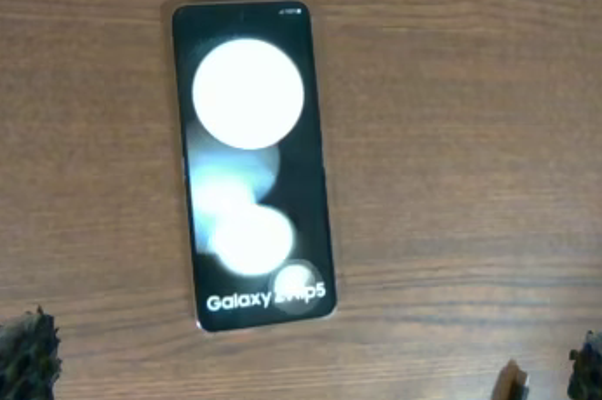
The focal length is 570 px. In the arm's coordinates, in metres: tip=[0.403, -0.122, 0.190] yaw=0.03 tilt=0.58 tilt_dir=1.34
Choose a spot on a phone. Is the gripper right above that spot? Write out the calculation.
Phone: at (247, 93)
Spot straight below the gripper: (261, 262)
Offset right in the picture: about -0.008 m
Offset up in the picture: about 0.085 m
Picture right, in the arm's axes = (cos(yaw), sin(yaw)) = (cos(0.03), sin(0.03)) = (1.000, 0.030)
Picture up, in the arm's axes = (-sin(yaw), cos(yaw)) = (-0.030, 1.000)
Move = offset right * picture right + offset up * picture up = -0.008 * (1.000, 0.030) + 0.085 * (-0.030, 1.000) = (-0.011, 0.085) m
Goal = tip + move = (0.403, -0.122) + (-0.011, 0.085) = (0.392, -0.037) m
Length of the move = sqrt((-0.011)^2 + 0.085^2) = 0.086 m
Lined up (within 0.02 m)? 0.086 >= 0.02, so no
